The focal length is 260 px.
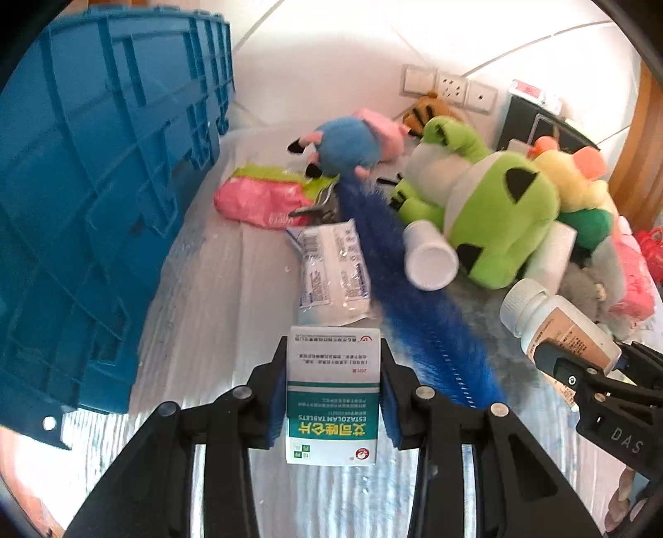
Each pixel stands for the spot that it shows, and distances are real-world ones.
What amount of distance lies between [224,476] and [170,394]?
7.09 inches

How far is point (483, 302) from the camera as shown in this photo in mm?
233

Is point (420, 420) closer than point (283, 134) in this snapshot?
Yes

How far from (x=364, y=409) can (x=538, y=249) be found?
0.745 feet

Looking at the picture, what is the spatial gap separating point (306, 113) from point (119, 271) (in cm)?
56.2

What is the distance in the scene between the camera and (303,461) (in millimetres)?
79

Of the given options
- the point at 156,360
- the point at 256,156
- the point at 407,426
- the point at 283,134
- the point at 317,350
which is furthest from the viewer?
the point at 283,134

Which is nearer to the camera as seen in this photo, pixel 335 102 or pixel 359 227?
pixel 359 227

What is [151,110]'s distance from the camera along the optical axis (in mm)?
136

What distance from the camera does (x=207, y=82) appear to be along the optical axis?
220 millimetres

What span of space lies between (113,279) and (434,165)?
322 millimetres

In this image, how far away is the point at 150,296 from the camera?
0.223m

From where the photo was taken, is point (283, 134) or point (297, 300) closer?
point (297, 300)

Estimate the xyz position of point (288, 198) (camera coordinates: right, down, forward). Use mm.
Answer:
(-48, -91, 274)

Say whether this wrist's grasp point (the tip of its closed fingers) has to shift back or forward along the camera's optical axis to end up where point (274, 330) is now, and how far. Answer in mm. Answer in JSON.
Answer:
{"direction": "forward", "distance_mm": 84}

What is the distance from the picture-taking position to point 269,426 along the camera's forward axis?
0.065 meters

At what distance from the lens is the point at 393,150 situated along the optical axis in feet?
1.195

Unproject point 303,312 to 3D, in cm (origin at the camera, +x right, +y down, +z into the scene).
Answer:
(-2.3, 2.7, 21.1)

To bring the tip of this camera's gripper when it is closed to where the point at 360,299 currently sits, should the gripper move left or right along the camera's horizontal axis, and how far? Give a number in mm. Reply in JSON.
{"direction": "right", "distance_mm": 24}

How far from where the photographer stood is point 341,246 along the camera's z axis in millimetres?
225

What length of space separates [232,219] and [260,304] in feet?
0.455

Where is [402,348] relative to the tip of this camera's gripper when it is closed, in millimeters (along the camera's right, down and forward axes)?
(59, 22, 68)

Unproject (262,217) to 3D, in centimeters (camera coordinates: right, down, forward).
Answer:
(-8.1, -7.3, 28.3)

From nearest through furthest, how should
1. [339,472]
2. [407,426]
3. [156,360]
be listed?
[407,426]
[339,472]
[156,360]

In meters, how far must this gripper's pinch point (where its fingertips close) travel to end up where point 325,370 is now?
0.042

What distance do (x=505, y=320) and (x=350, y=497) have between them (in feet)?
0.577

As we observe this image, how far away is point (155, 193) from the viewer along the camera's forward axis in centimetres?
17.1
